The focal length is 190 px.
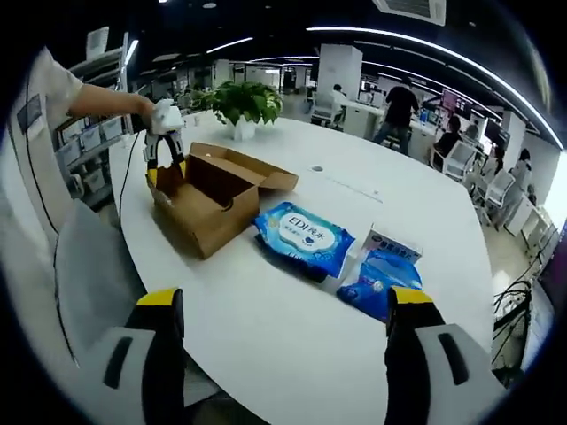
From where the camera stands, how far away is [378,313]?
9.29 inches

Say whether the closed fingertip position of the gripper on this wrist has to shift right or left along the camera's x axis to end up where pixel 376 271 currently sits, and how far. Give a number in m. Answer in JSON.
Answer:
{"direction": "right", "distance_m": 0.133}

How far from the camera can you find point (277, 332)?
22.8 cm

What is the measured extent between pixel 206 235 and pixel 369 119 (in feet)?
10.88

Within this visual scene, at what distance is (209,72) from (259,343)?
7.36 metres

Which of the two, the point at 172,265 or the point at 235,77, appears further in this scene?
the point at 235,77

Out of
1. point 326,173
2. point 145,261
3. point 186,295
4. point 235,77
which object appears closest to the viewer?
point 186,295

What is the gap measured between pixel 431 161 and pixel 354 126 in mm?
1450

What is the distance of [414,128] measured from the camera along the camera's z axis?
2140 mm

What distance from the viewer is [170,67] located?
3.99m

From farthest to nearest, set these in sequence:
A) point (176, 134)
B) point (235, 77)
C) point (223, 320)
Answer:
1. point (235, 77)
2. point (176, 134)
3. point (223, 320)

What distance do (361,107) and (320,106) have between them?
785 mm

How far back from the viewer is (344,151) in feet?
2.56

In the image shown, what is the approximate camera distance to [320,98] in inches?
118.00

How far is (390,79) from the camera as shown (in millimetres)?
4265

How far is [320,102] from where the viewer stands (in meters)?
3.02

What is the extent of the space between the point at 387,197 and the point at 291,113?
16.632 feet

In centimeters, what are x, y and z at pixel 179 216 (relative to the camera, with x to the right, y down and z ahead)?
(-18.7, 1.3, 29.6)

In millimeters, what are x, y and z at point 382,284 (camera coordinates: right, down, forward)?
(147, 113, 235)

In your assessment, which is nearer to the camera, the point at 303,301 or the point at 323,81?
the point at 303,301

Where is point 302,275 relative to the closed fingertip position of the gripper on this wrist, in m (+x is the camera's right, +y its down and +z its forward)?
(0.021, 0.060, 0.181)

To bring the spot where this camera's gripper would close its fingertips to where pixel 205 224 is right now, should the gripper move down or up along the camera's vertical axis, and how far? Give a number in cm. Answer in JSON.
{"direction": "up", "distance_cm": 3.1}

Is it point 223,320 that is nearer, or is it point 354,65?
point 223,320

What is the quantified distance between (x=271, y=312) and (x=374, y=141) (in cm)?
293.9

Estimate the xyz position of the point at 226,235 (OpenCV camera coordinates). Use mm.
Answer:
(-110, 49, 342)

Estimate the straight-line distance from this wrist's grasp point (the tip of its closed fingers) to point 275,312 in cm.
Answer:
16.4

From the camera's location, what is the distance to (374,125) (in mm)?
2946
